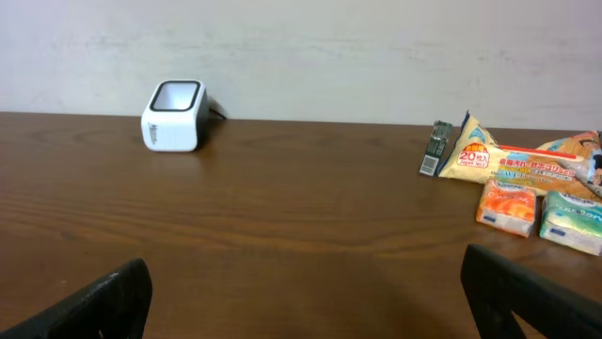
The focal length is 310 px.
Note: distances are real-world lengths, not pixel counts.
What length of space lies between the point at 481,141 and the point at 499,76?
0.196 metres

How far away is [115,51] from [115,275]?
60.1 cm

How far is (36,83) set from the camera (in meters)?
0.597

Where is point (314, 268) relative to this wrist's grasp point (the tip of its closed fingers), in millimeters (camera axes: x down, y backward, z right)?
(66, -210, 17)

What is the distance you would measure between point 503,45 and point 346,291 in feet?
1.595

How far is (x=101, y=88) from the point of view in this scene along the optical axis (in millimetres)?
591

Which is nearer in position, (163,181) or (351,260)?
(351,260)

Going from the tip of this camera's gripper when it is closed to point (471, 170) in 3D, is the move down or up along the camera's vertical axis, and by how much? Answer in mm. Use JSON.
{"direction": "up", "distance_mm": 31}

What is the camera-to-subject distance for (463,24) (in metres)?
0.487

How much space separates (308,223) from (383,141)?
0.843ft

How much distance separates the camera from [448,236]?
34.3 cm

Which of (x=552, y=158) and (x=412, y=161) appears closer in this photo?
(x=552, y=158)

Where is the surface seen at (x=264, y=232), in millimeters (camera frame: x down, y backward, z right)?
(73, -348, -38)

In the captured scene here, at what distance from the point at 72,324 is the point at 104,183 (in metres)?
0.427

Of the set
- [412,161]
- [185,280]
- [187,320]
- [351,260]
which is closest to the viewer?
[187,320]

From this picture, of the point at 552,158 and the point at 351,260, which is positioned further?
the point at 552,158

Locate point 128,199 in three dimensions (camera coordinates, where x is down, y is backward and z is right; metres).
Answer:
(0.040, -0.396, -0.222)

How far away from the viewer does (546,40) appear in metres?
0.495

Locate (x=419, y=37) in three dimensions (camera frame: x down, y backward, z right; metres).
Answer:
(-0.216, -0.500, 0.199)

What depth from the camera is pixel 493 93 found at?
1.793 ft

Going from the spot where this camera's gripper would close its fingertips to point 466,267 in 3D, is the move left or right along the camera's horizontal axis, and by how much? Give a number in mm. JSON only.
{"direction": "right", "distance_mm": 52}

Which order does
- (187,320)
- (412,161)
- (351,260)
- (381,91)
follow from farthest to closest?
(381,91)
(412,161)
(351,260)
(187,320)

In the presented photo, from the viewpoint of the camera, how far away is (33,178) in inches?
17.08

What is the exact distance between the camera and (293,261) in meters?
0.312

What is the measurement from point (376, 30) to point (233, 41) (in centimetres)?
24.1

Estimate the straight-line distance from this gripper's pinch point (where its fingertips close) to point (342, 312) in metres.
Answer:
0.197

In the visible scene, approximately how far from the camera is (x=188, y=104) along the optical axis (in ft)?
1.586
